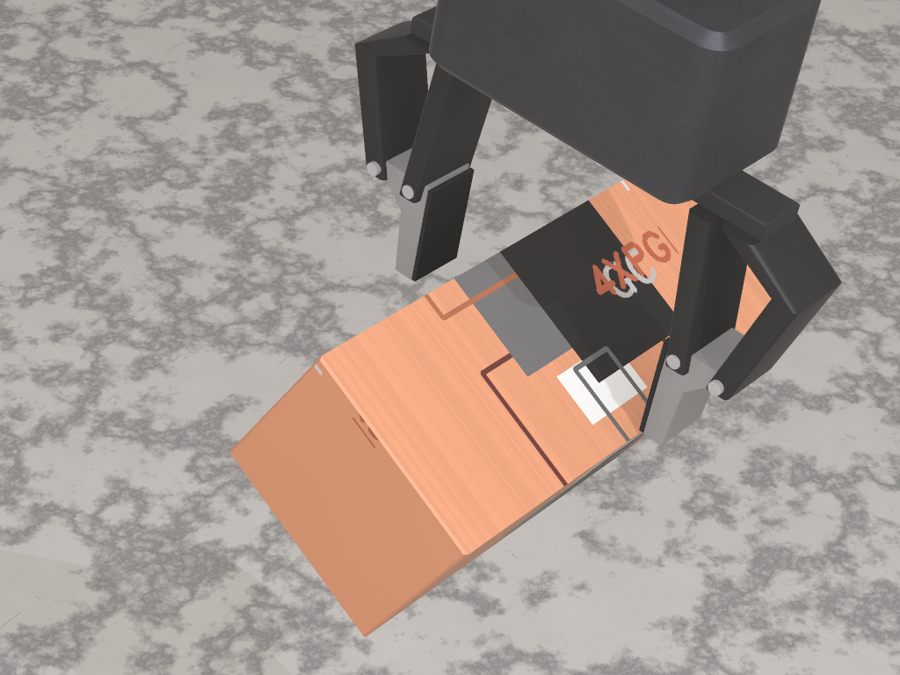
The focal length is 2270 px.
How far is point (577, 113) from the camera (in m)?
0.624
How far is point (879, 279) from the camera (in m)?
2.132
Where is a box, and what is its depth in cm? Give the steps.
Location: (475, 402)
Edge pixels: (435, 289), (576, 485)
Apparent size = √((576 − 435)² + (485 − 289)²) = 241 px
Physical size ≈ 7.1 cm
Depth = focal length × physical size / apparent size = 2270 × 7.1 / 241 = 66.9 cm
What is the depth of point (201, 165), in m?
2.236
